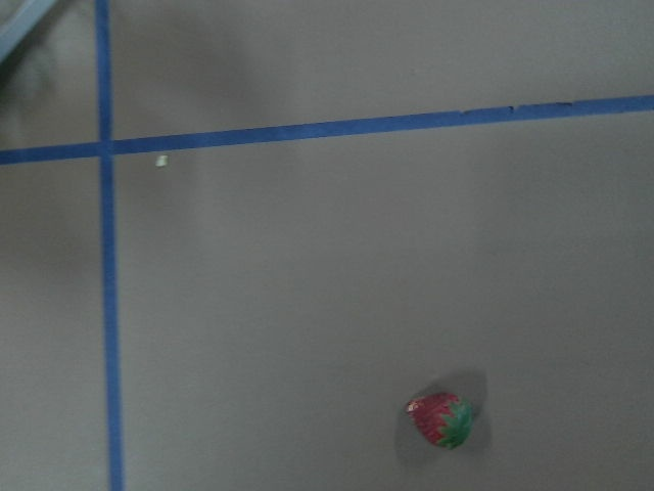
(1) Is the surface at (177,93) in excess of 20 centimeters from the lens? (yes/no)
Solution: yes
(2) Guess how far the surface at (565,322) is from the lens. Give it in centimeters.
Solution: approx. 29.2 centimeters
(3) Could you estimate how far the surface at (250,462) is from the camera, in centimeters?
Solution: approx. 30.3 centimeters
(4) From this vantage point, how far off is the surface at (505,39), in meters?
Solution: approx. 0.300 meters
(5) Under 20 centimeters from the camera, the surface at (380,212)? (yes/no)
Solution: no
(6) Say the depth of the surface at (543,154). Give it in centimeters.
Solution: approx. 29.6 centimeters
